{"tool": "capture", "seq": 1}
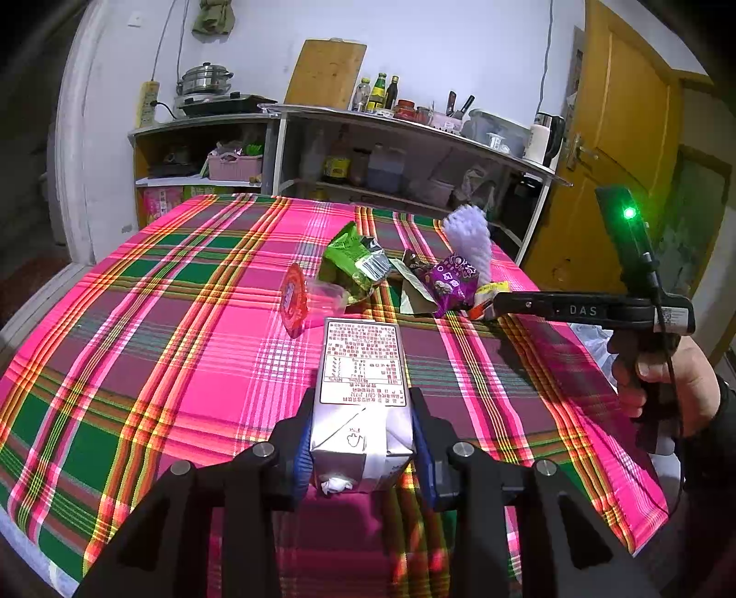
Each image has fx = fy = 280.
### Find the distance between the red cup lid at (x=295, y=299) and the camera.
7.4 inches.

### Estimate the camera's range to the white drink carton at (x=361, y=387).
4.2 inches.

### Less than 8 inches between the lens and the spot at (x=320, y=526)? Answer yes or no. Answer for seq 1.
Yes.

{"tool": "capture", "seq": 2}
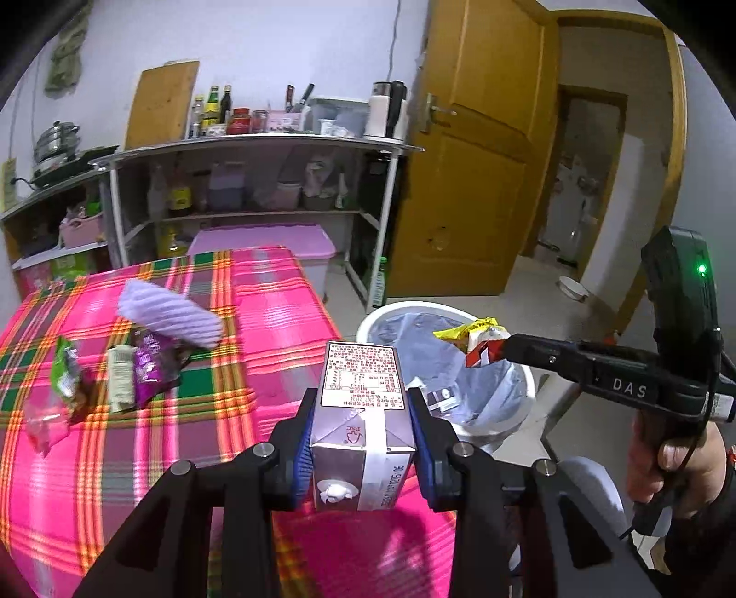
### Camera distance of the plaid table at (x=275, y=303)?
13.1 inches.

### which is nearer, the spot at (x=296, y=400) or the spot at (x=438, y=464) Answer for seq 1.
The spot at (x=438, y=464).

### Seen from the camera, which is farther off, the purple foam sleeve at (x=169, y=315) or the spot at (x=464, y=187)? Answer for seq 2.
The spot at (x=464, y=187).

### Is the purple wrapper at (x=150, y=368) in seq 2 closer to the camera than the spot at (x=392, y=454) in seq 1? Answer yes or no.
No.

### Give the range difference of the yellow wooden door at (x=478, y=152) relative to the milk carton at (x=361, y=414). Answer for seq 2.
37.1 inches.

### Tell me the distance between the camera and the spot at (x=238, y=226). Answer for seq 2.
42.7 inches.

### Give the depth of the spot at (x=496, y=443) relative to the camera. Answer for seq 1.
6.0 inches.

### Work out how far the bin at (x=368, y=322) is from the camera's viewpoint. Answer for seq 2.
14.4 inches.

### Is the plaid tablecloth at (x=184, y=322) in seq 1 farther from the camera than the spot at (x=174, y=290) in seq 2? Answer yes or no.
No.

